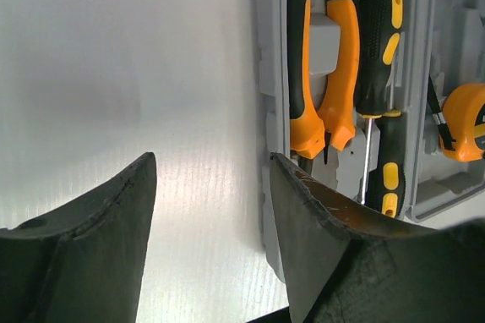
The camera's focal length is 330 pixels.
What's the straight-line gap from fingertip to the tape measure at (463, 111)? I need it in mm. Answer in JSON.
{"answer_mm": 208}
